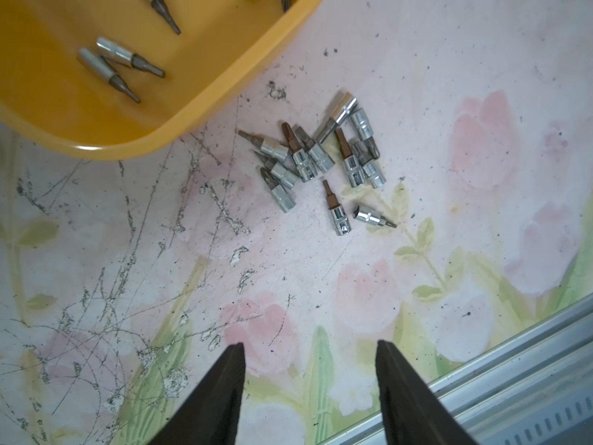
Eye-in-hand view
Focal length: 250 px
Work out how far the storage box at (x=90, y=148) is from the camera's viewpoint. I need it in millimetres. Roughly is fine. 104 millimeters
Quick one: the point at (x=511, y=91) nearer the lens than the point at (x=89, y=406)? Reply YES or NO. YES
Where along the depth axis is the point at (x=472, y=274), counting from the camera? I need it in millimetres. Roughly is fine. 200 millimeters
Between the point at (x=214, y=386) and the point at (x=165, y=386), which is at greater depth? the point at (x=165, y=386)
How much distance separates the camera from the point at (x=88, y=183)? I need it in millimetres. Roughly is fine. 172 millimeters
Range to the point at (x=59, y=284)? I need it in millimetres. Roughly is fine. 190 millimeters
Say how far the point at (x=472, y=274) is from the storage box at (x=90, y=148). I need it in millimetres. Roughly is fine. 257 millimeters
